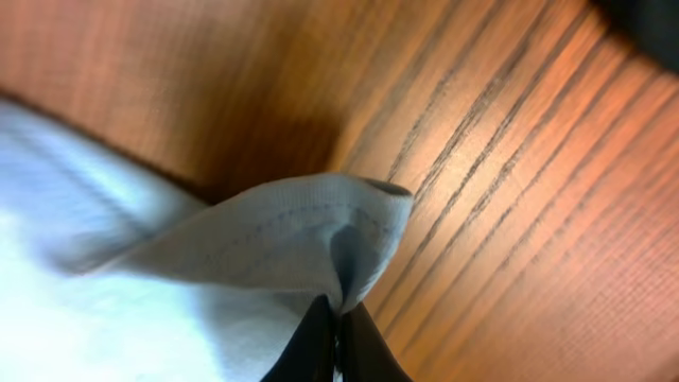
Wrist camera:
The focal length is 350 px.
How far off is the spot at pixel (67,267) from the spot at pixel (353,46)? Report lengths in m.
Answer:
about 0.112 m
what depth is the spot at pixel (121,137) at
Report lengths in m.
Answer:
about 0.094 m
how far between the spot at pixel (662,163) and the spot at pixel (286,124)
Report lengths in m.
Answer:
about 0.123 m
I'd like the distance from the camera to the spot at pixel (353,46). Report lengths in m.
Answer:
about 0.089 m
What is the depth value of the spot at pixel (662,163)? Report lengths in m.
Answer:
about 0.112 m
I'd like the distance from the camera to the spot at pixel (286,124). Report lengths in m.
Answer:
about 0.097 m
